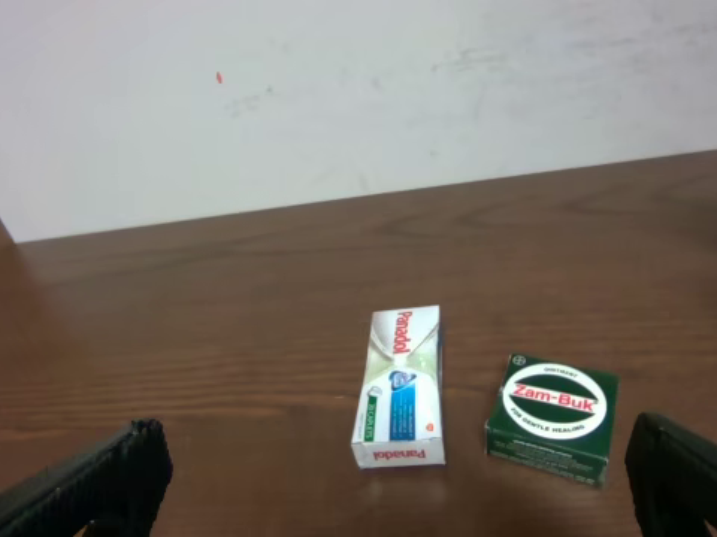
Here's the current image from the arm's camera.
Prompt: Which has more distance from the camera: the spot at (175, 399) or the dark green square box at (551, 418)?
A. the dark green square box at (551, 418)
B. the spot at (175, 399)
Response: B.

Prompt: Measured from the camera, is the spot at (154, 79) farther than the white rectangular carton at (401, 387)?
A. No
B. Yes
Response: B.

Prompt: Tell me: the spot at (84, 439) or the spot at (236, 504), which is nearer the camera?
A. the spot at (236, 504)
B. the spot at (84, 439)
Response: A.

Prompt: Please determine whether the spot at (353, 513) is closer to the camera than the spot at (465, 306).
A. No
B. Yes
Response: B.

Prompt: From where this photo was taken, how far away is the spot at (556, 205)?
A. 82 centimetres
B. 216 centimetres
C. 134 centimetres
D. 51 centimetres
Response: D.

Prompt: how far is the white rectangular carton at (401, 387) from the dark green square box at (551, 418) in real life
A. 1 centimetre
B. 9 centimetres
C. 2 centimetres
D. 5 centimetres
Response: B.

